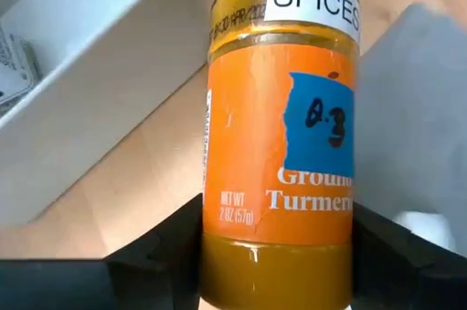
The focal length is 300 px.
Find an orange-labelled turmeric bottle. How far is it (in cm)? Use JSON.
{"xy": [284, 48], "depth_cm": 7.3}
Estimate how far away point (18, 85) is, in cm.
16.8
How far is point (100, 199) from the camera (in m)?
0.178
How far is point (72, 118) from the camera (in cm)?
12.0
